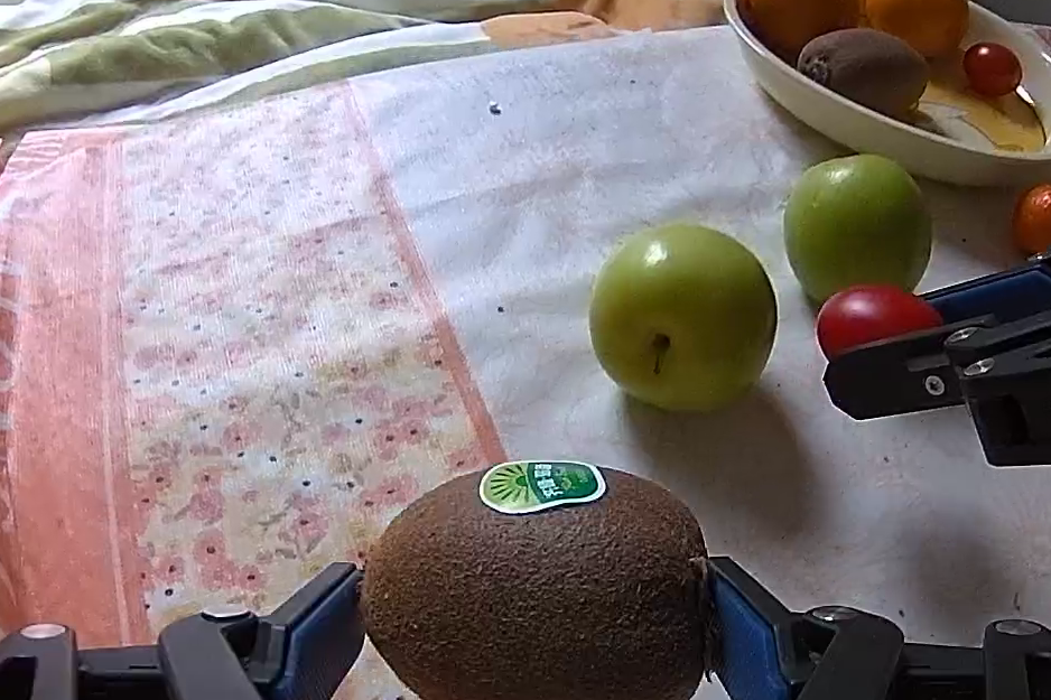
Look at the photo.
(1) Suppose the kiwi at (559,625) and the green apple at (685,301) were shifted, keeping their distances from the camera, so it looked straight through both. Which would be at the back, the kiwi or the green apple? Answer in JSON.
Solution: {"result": "the green apple"}
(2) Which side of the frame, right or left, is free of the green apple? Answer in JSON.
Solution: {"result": "left"}
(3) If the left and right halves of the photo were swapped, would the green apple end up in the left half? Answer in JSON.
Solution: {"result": "yes"}
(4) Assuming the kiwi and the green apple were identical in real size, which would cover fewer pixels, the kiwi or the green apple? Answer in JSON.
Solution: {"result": "the green apple"}
